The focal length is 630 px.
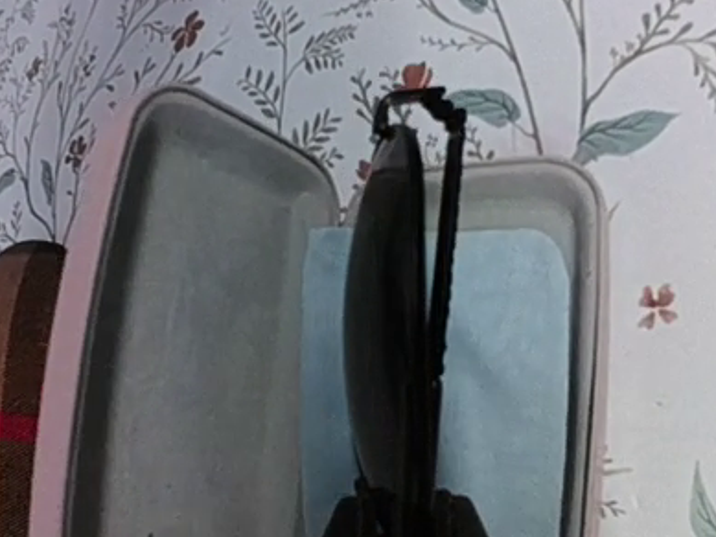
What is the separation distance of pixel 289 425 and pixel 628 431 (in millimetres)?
86

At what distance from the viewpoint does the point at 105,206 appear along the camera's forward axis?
11.2cm

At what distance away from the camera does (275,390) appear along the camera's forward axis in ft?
0.528

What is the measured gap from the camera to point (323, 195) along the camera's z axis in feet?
0.558

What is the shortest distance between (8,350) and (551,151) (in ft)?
0.620

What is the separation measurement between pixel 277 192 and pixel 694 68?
117 mm

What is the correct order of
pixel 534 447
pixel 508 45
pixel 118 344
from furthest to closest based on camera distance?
1. pixel 508 45
2. pixel 534 447
3. pixel 118 344

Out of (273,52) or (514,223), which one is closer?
(514,223)

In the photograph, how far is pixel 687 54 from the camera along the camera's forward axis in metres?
0.147

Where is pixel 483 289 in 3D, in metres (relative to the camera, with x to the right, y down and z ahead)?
(0.032, 0.006, 0.160)

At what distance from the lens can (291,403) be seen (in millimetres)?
164

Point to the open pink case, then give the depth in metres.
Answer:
(170, 379), 0.136 metres

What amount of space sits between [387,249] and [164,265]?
0.182 ft

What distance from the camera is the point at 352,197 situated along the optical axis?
0.609 ft

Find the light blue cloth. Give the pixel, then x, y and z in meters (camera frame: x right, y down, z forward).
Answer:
[510, 379], at (0.038, 0.028, 0.152)

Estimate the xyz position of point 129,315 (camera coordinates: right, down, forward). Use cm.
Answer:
(-4.8, 1.0, 12.6)

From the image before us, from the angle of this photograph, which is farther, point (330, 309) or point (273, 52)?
point (273, 52)

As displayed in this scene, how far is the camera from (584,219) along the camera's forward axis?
0.488ft

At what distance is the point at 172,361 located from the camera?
0.136 meters
